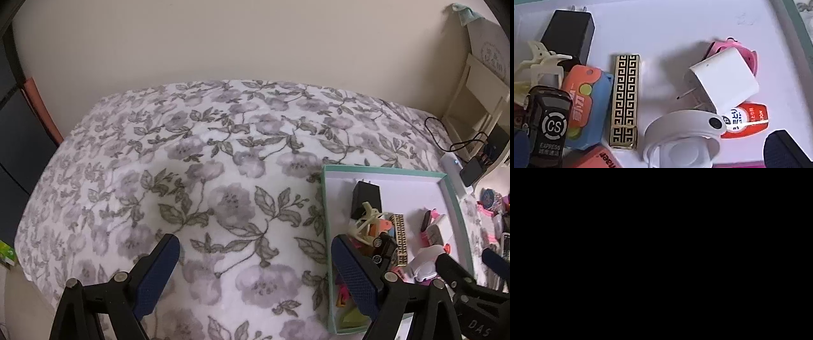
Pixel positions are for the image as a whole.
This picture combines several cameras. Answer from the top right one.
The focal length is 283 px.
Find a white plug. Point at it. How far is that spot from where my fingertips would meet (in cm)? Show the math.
Where the fingertips would meet: pixel (646, 125), depth: about 12.9 cm
White plug: pixel (724, 87), depth: about 19.3 cm
Forward = object depth - fingertip depth = 19.3 - 12.9 = 6.4 cm
Right of the fingertips: about 5.6 cm
Down from the fingertips: about -0.9 cm
Total distance = sqrt(forward^2 + right^2 + down^2) = sqrt(6.4^2 + 5.6^2 + (-0.9)^2) = 8.6 cm
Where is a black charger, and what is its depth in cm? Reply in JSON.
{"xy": [570, 32], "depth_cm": 24.5}
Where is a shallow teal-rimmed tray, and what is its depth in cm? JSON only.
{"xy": [793, 18], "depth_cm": 25.5}
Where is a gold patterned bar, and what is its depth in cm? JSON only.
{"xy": [625, 101], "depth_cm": 22.2}
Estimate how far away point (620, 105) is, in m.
0.22
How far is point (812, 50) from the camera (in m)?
0.23
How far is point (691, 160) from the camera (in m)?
0.19
